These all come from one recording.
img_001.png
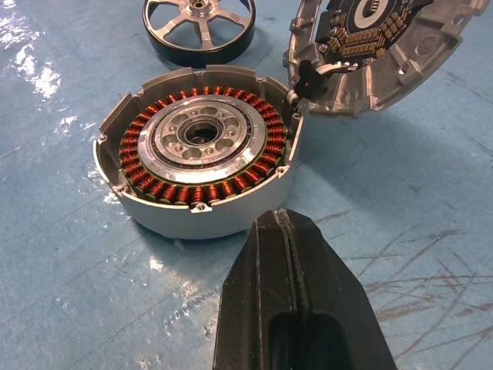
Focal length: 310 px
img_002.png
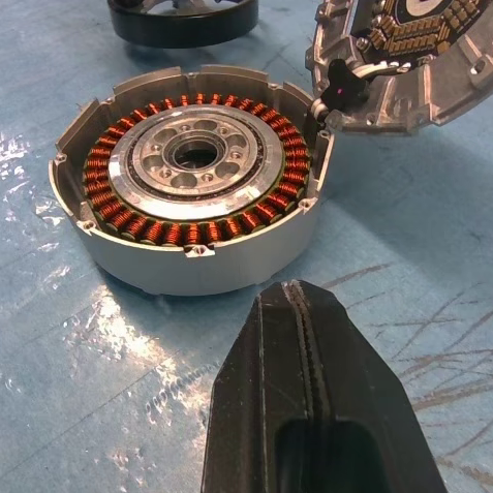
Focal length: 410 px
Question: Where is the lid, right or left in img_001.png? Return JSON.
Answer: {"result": "right"}

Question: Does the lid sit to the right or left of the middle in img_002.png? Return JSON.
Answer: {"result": "right"}

